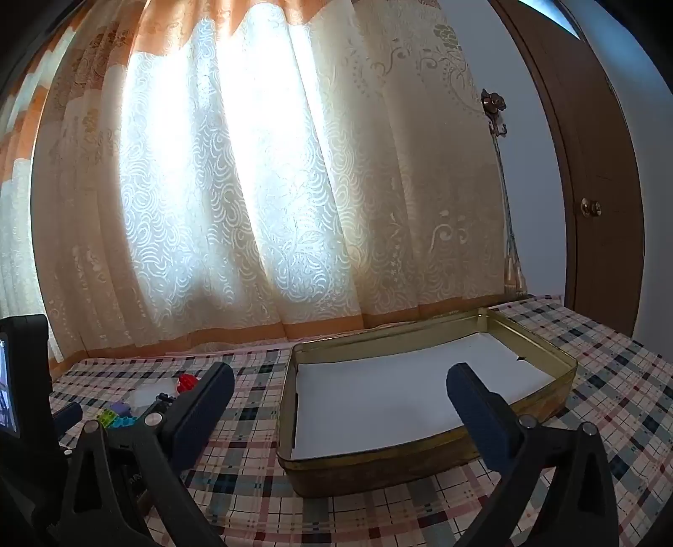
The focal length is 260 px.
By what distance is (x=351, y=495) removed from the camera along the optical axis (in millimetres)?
155

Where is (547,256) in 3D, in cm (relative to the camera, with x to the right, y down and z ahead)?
(55.7, -9.1, 52.2)

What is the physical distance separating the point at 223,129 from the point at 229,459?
1.525 ft

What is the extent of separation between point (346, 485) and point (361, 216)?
1.244 feet

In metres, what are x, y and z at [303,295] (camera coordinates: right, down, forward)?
(-0.061, 0.009, 0.438)

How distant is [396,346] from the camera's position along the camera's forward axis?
0.348m

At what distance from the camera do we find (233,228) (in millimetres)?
385

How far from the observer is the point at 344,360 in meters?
0.345

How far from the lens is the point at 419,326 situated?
347mm

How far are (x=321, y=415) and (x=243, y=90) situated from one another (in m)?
0.509

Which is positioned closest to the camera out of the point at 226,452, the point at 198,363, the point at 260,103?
the point at 226,452

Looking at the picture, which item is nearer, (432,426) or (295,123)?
(432,426)

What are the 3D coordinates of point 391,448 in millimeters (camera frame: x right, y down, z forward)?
(34, 104, 145)

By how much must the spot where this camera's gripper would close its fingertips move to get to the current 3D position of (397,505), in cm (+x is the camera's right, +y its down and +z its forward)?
(4.2, 12.3, 1.0)

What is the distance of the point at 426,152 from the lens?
14.72 inches

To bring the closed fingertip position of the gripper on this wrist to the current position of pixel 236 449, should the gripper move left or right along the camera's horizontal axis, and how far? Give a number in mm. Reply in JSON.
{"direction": "left", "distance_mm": 107}

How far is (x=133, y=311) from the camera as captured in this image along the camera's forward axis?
0.412 metres

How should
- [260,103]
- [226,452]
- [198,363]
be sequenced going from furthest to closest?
[198,363]
[260,103]
[226,452]

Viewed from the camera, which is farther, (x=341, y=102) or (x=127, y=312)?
(x=127, y=312)

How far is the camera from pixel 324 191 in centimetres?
38.5

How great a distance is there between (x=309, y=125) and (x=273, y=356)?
384 mm

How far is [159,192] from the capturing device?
1.240ft

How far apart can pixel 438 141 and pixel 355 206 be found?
192 mm

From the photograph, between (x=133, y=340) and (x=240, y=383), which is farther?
(x=133, y=340)

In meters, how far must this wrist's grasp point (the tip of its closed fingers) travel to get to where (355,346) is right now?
0.219

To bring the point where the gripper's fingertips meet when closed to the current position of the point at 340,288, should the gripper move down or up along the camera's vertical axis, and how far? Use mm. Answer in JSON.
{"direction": "up", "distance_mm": 40}

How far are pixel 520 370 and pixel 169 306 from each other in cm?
58.3
